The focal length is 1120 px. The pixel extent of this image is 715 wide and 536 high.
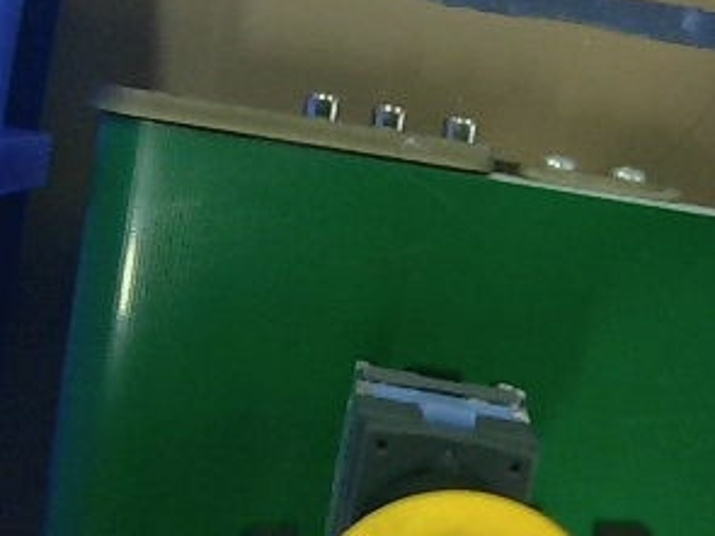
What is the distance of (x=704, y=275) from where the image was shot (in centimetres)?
22.3

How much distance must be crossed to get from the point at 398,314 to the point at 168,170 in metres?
0.053

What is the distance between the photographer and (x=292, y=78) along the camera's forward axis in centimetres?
28.7

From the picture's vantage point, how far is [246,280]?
221 mm

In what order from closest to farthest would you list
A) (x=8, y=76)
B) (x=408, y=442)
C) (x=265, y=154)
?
(x=408, y=442) < (x=265, y=154) < (x=8, y=76)

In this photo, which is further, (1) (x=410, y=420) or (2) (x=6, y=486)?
(2) (x=6, y=486)

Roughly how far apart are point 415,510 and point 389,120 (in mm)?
149

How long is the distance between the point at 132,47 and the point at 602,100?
0.401 feet

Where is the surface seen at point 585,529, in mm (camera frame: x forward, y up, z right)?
(229, -52, 46)

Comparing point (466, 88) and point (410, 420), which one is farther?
point (466, 88)

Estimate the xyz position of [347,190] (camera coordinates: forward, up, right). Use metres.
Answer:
(0.219, 0.015, -0.002)

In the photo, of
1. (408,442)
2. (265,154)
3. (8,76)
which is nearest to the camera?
(408,442)

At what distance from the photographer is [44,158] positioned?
277mm

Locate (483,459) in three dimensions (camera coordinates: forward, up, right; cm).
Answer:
(18.0, -3.0, 2.0)

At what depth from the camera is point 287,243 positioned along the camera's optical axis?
220mm

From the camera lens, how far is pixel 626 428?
226 mm

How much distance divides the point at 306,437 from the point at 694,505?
7.9cm

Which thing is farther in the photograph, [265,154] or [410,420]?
[265,154]

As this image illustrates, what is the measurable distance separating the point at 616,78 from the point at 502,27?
33 mm

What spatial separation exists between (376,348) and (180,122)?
58 mm

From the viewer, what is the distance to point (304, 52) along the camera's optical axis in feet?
0.939

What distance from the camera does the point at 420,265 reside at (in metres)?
0.221

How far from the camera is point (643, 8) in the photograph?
11.32 inches
